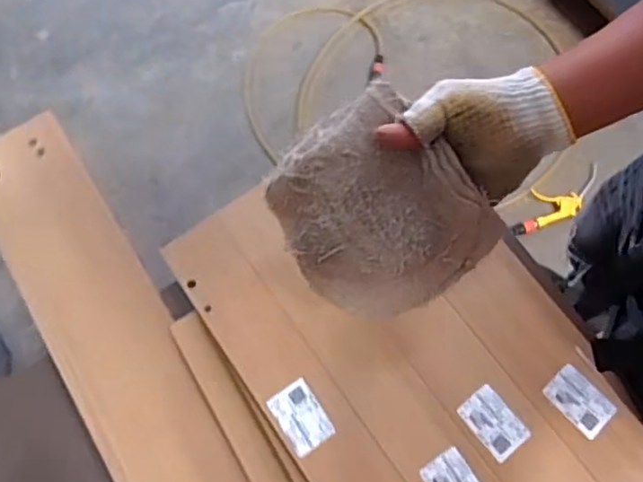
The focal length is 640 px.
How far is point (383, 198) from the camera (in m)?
0.44
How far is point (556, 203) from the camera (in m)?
1.47
